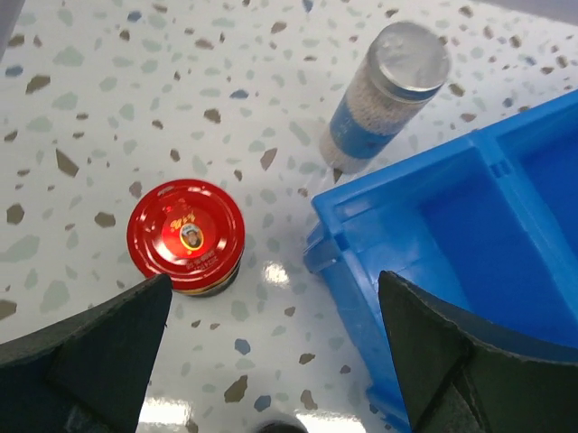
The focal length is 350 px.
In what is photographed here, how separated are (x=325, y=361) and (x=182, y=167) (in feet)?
0.758

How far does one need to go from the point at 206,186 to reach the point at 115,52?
0.851 feet

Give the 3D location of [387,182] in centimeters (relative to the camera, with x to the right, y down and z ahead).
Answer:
(6.8, -2.7, 25.6)

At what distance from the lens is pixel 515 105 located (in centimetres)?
44.0

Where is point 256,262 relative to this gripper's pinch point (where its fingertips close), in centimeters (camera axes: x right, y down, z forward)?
(-2.8, 1.6, 18.8)

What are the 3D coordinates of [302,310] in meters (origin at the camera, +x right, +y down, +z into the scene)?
(0.007, 0.086, 0.332)

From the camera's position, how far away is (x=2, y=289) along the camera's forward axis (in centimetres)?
29.5

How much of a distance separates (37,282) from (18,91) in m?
0.190

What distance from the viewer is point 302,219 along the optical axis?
0.355m

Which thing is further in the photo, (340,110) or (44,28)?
(44,28)

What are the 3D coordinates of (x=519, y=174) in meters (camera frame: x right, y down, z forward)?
(0.264, -0.053, 0.410)

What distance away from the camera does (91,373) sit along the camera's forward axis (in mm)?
88

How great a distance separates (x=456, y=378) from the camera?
79mm

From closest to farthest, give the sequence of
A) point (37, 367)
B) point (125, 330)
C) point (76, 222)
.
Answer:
point (37, 367) → point (125, 330) → point (76, 222)

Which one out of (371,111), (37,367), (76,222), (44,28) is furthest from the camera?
(44,28)

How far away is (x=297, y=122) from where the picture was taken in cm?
38.2

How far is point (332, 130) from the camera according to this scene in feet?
1.095

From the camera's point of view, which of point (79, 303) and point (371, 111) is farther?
point (79, 303)

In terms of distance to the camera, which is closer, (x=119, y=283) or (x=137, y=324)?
(x=137, y=324)

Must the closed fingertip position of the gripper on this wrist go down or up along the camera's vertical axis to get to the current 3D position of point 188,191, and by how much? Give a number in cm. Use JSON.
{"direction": "up", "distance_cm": 4.1}

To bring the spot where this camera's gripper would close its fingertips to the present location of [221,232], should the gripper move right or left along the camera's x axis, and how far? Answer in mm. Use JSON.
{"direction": "left", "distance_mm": 34}

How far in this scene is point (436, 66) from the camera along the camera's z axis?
0.794 feet

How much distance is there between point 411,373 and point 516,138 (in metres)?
0.305

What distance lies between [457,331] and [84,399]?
0.092 meters

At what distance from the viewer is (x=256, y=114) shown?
14.81 inches

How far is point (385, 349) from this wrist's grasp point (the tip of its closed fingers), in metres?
0.129

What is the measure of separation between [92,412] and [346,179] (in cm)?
31.8
